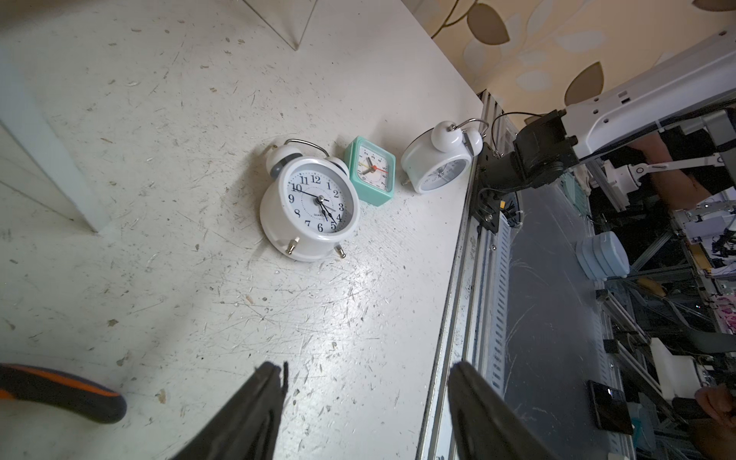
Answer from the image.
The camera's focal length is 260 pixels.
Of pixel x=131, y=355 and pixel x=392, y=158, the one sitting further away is pixel x=392, y=158.
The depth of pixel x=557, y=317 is 497 mm.
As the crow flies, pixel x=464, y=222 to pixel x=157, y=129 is 403 mm.
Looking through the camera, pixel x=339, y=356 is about 240 mm away.
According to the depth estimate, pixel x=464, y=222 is 425 mm from the camera.
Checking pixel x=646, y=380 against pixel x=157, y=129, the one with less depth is pixel x=157, y=129.
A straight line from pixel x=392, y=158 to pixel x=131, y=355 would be 292 mm long.
